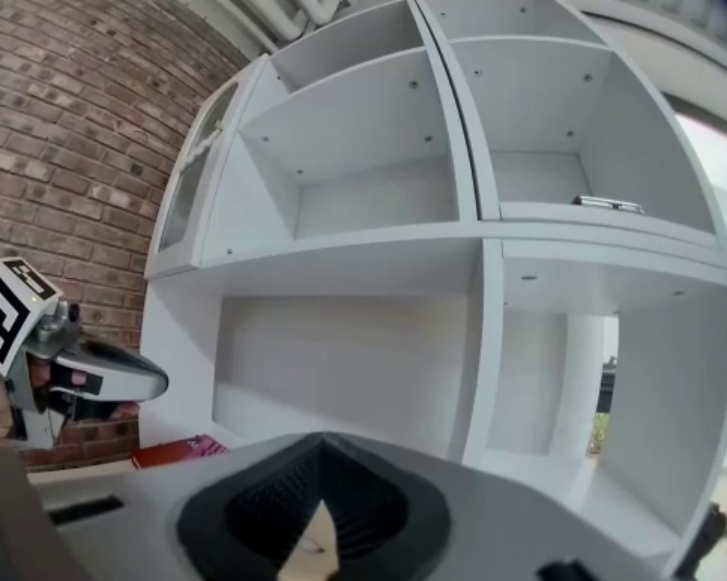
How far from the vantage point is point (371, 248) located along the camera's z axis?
22.6 centimetres

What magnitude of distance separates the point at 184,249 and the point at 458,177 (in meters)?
0.43

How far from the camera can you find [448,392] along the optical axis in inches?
17.21

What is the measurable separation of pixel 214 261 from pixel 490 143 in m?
0.56

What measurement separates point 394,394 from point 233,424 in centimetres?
59.3

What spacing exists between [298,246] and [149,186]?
0.71 metres

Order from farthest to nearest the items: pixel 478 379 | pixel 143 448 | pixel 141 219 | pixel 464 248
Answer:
1. pixel 141 219
2. pixel 143 448
3. pixel 464 248
4. pixel 478 379

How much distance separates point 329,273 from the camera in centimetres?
32.4

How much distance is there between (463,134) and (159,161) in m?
0.87

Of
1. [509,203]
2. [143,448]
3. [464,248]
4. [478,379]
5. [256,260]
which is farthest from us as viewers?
[143,448]

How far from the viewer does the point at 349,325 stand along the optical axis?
0.55 metres

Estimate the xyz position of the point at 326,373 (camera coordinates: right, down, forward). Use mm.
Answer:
(-91, 210, 545)

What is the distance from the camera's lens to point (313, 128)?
1.374ft

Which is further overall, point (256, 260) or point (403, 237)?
point (256, 260)

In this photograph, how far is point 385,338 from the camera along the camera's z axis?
51.1cm

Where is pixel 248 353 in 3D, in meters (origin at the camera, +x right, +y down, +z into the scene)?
(-0.372, 0.200, 0.659)

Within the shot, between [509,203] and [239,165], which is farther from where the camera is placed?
[239,165]

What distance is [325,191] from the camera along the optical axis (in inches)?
22.83

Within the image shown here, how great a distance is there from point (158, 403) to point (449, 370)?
741 mm

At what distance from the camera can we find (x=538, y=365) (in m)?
0.39

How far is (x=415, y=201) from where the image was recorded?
0.48 metres

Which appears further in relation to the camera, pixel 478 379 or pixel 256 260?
pixel 256 260

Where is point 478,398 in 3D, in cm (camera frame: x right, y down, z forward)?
(8.6, 7.5, 14.7)
